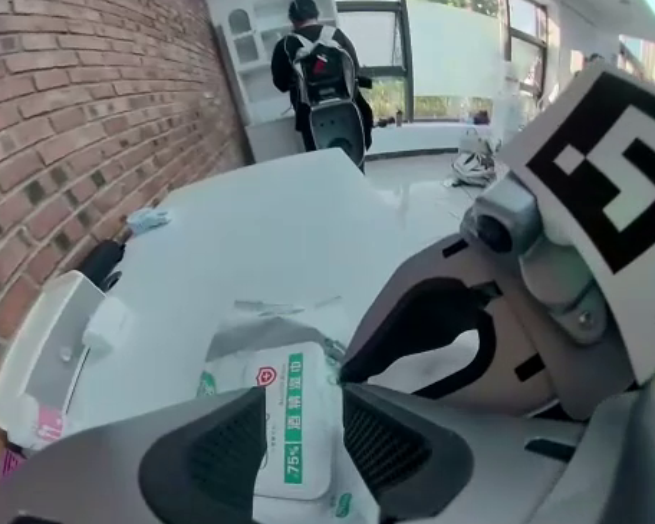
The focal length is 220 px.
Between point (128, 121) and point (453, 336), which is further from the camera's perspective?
point (128, 121)

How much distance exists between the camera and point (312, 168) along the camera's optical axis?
0.528 metres

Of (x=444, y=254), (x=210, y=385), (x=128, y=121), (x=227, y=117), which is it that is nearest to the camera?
(x=444, y=254)

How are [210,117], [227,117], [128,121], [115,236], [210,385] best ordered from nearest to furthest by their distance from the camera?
1. [210,385]
2. [115,236]
3. [128,121]
4. [210,117]
5. [227,117]

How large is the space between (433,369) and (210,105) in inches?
71.15

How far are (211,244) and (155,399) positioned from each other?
24.5 centimetres

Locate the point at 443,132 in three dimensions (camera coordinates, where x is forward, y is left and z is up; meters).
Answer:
(2.618, -1.585, 1.770)

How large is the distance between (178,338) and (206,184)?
1.841 ft

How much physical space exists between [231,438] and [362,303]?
169mm

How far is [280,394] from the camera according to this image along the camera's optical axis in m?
0.117

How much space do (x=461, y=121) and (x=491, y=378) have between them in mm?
4137

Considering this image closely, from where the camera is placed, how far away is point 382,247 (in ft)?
0.893

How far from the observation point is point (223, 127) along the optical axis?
4.671ft

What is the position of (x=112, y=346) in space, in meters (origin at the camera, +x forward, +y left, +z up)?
(0.186, 0.272, -0.103)

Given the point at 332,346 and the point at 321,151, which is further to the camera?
the point at 321,151

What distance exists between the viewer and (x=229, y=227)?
0.362 meters

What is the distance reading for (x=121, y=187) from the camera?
43.9cm

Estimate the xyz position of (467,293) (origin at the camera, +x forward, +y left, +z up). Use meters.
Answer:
(0.096, -0.068, -0.014)

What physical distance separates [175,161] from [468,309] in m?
1.054

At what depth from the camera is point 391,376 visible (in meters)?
0.154

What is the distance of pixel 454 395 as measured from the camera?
0.075m

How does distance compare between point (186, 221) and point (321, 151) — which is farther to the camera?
point (321, 151)

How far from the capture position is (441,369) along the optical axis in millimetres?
153
